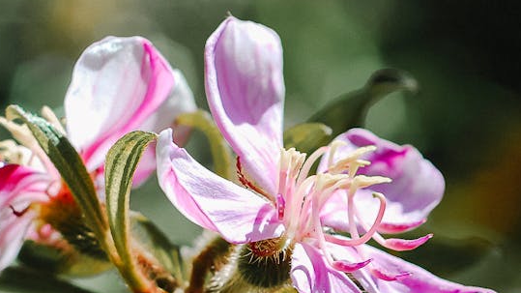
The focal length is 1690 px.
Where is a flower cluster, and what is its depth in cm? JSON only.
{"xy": [251, 208], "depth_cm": 26.2}
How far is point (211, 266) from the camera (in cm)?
26.1
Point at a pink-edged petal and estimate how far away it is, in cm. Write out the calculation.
Location: (247, 96)
Edges: (234, 16), (268, 192)
Apparent span = sqrt((268 - 234)^2 + (192 - 16)^2) = 179 px
Real span ≈ 2.8 cm
Depth = focal length * real span / apparent span = 1690 * 2.8 / 179 = 26.4 cm
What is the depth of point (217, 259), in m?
0.263
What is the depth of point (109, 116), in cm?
26.7
